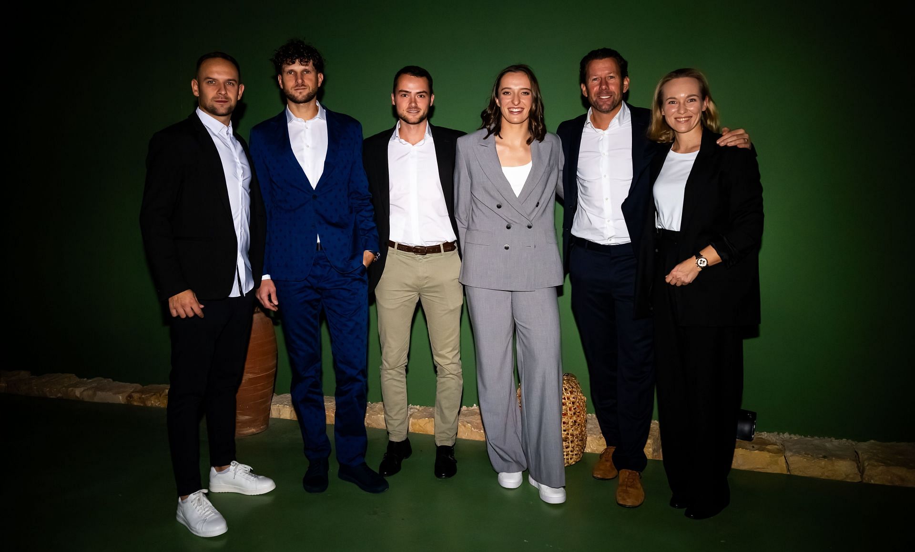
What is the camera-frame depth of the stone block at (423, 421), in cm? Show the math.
Edge pixels: (421, 406), (421, 433)
True size across the view ≈ 18.7 cm
Apparent size = 433 − 406 = 27 px
Focal length ≈ 590 px
Distance from the camera = focal length × true size ÷ apparent size = 590 × 18.7 ÷ 27 = 408.6 cm
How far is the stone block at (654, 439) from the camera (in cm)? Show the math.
Edge pixels: (652, 420), (656, 459)
True size across the view ≈ 23.5 cm
Apparent size = √((656 − 652)² + (459 − 420)²) = 39 px
Distance from the camera = focal length × true size ÷ apparent size = 590 × 23.5 ÷ 39 = 355.5 cm
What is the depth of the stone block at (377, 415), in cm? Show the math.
Edge pixels: (376, 402), (376, 428)
True size across the view ≈ 18.2 cm
Apparent size = 428 − 402 = 26 px
Distance from the camera = focal length × true size ÷ apparent size = 590 × 18.2 ÷ 26 = 413.0 cm
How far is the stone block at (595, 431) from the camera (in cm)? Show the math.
Edge pixels: (594, 414), (592, 453)
True size across the view ≈ 24.0 cm
Apparent size = √((594 − 592)² + (453 − 414)²) = 39 px
Distance from the camera = focal length × true size ÷ apparent size = 590 × 24.0 ÷ 39 = 363.1 cm
